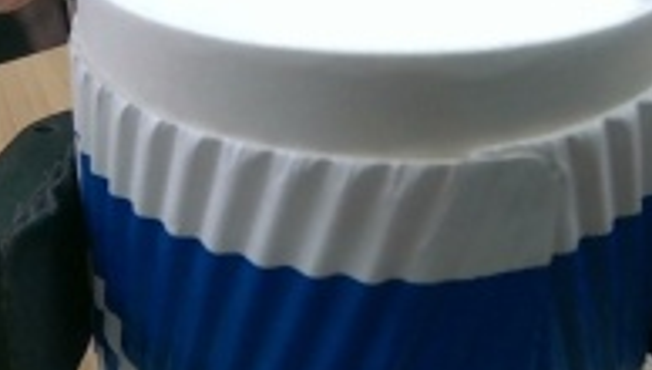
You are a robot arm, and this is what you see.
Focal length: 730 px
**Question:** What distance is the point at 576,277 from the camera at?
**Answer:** 65 mm

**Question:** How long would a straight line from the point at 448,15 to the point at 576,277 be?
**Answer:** 25 mm

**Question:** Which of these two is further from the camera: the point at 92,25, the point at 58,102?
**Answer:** the point at 58,102

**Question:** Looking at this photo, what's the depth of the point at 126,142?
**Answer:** 63 mm

